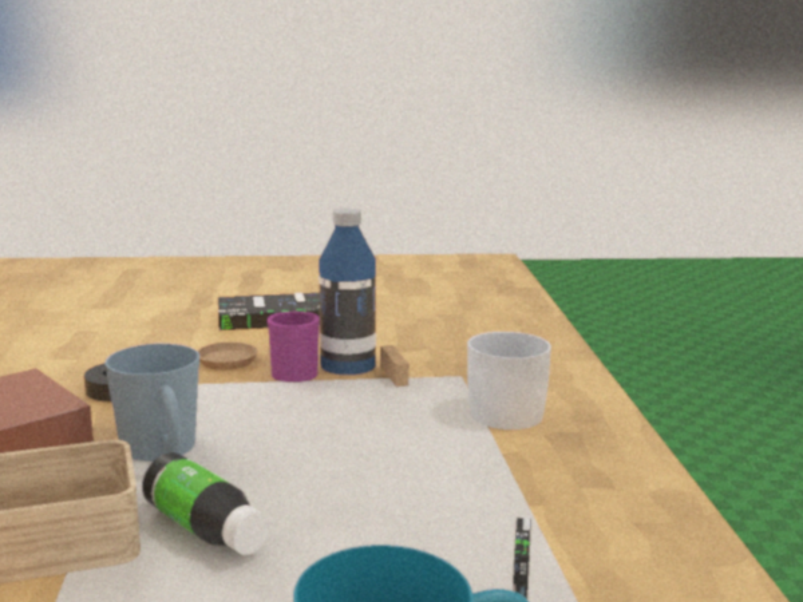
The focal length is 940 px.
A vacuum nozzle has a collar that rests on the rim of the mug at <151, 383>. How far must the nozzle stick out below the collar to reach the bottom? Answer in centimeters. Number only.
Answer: 7.6
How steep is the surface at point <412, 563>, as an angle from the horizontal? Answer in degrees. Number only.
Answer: 87
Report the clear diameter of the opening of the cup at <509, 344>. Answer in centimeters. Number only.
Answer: 7.3
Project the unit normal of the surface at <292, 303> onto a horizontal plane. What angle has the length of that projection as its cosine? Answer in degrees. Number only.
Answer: 90
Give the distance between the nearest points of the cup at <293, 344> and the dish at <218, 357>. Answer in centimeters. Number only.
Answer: 3.0
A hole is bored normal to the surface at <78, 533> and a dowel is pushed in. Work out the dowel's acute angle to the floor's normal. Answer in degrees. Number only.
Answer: 90
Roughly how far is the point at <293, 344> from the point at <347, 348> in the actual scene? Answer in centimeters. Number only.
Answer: 6.1
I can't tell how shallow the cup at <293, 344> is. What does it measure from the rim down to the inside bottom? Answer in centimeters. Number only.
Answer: 5.5
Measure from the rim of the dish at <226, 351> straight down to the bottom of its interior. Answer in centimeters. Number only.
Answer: 0.9
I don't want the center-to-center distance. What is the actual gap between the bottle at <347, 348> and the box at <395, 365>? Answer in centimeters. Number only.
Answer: 0.6
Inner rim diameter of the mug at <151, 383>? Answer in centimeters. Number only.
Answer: 7.7
